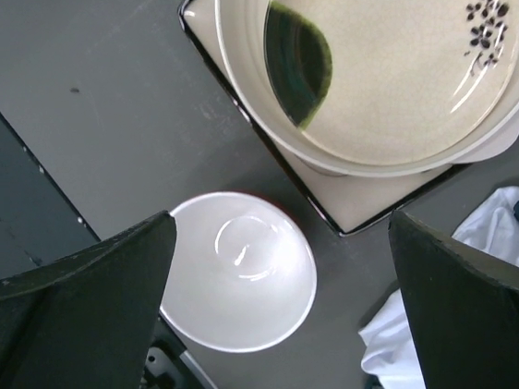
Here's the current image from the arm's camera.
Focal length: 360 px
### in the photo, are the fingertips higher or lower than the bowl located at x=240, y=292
Higher

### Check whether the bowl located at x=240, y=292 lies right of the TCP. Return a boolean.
False

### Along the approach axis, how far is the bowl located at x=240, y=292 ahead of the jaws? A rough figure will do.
About 32 mm

